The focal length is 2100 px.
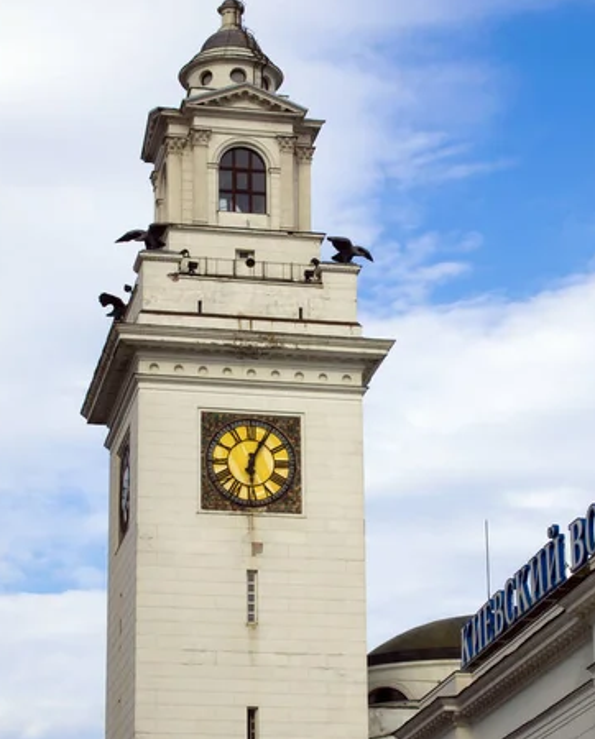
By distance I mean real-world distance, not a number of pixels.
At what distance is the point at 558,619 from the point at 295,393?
55.5 feet

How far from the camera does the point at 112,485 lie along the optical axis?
66.1 metres

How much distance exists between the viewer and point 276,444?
61.7 metres

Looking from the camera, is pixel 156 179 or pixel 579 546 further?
pixel 156 179

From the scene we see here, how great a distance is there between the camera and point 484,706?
55407 millimetres

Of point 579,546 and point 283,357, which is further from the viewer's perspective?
point 283,357

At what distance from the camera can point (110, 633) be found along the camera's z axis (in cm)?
6397

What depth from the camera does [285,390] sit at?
62317mm

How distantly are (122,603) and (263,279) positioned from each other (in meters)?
10.7

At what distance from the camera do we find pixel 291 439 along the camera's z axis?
6193cm

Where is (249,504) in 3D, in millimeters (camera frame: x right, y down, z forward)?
(-1414, 3953, 61143)

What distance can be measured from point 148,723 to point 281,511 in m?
7.40

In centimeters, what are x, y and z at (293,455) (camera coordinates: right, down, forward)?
(-12, 255, 6186)

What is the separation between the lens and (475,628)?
57767 millimetres

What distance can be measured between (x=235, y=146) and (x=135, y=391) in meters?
9.50

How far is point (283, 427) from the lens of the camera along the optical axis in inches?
2441

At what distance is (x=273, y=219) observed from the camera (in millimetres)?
65992

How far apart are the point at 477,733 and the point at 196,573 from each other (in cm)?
945

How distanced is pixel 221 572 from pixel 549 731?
45.3ft

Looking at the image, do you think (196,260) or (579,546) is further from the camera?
(196,260)

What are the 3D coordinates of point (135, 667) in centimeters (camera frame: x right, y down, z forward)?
(-455, 838, 5892)
